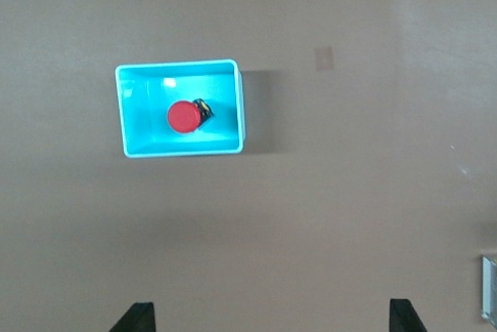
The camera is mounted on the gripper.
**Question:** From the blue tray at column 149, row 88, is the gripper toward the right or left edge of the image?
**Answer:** right

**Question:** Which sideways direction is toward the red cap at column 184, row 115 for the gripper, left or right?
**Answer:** left

